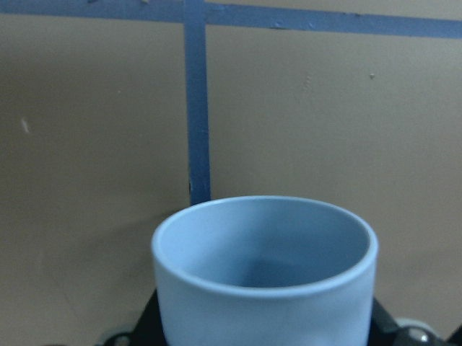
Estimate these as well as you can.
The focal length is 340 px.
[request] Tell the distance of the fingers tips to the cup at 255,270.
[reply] Roughly 1.9 cm.
